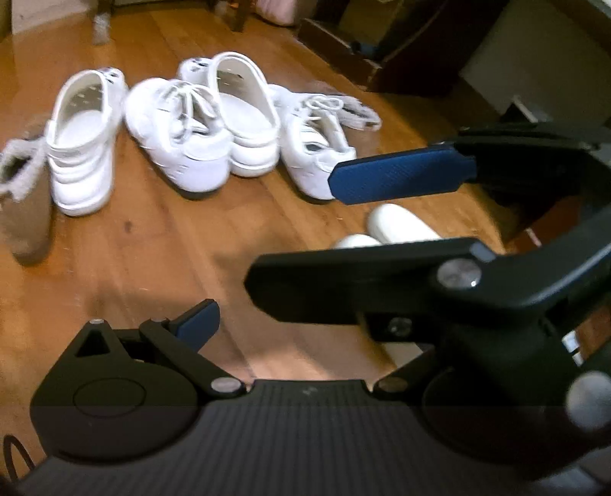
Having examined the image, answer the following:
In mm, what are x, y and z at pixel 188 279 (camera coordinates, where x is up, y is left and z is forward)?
(-42, 129, 277)

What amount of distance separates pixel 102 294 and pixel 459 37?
1.084m

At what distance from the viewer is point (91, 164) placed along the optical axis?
8.60 inches

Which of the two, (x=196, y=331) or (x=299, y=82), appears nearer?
(x=196, y=331)

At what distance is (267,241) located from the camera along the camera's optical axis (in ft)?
1.105

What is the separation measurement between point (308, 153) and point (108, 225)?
0.263m

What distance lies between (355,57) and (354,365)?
70.5 centimetres

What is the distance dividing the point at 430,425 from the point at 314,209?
0.354 meters

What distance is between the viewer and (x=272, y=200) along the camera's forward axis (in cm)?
37.1

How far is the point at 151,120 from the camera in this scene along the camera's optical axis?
0.291 meters

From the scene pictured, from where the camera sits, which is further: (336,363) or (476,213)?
(476,213)

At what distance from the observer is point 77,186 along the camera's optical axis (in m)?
0.213

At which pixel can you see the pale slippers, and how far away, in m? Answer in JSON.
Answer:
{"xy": [398, 229], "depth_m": 0.385}

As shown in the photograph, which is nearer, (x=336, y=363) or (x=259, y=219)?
(x=336, y=363)

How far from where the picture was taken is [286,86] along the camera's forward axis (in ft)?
1.796

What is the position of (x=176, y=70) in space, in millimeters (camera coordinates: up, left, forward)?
(347, 275, 458)

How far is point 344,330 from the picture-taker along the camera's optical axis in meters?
0.310

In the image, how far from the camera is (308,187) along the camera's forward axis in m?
0.364
